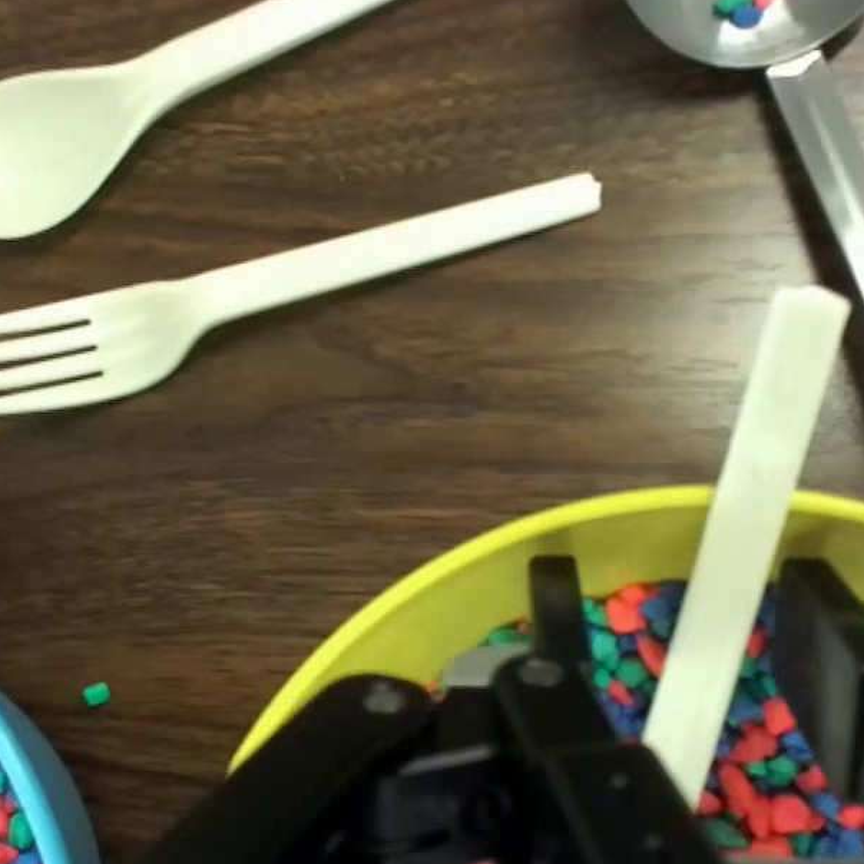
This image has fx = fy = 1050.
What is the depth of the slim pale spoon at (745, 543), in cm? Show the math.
Real span: about 1.2 cm
Endpoints: (702, 530), (777, 553)
Span in pixels = sqrt((777 - 702)^2 + (553 - 530)^2) = 78 px
Depth = focal length * real span / span in pixels = 1050 * 1.2 / 78 = 16.2 cm
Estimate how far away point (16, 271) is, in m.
0.248
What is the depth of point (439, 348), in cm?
23.5
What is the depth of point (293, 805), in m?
0.101
